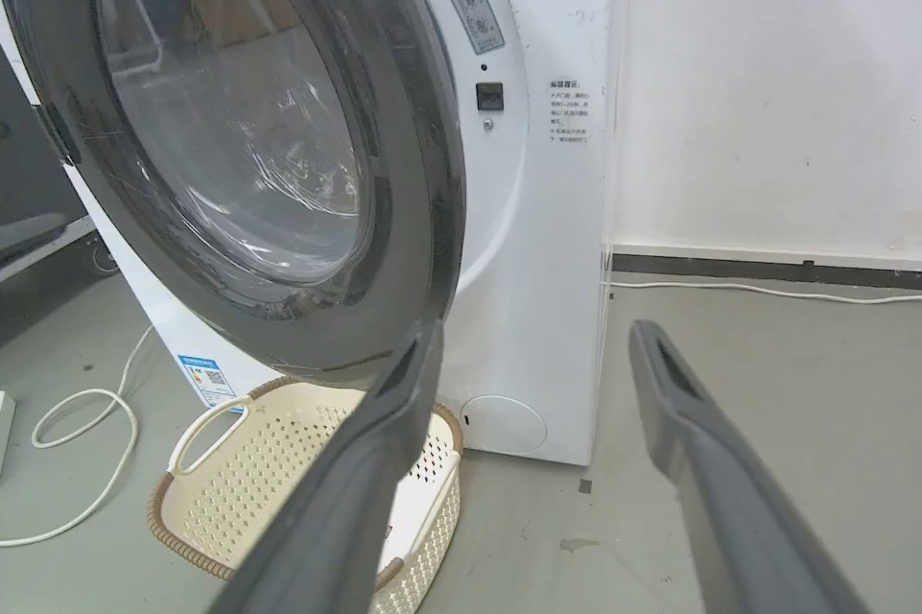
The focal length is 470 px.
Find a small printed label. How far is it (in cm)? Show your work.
Pixel: (567, 96)
Opposite edges: (569, 80), (569, 142)
Size in the image = 142 − 80 = 62 px
True size ≈ 4.6 cm
Depth = focal length × true size ÷ size in the image = 470 × 4.6 ÷ 62 = 34.9 cm
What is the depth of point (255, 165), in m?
0.509
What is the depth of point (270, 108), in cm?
46.2
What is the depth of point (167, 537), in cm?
42.9
